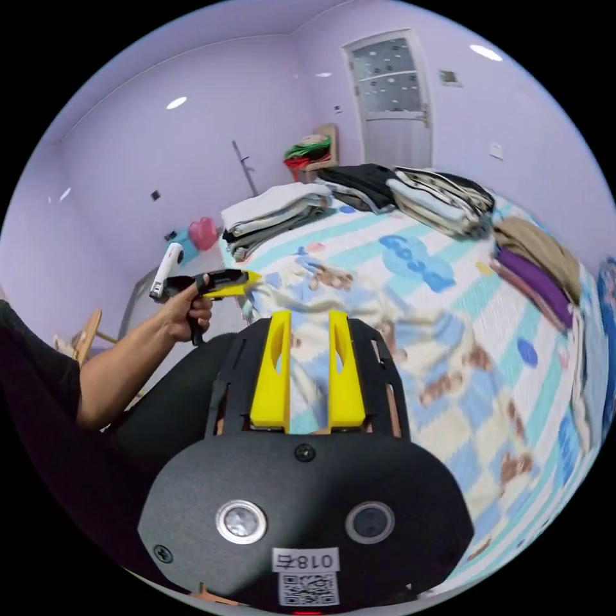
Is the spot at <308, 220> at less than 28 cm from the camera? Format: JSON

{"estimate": false}

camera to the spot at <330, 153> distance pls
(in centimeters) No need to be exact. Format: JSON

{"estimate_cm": 173}

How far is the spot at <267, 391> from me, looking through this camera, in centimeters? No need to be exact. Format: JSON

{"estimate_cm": 7}

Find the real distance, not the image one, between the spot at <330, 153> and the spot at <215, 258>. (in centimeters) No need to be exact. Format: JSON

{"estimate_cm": 191}

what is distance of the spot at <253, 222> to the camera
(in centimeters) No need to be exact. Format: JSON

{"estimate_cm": 51}

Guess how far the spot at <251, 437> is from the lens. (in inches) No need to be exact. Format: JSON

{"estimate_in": 2}

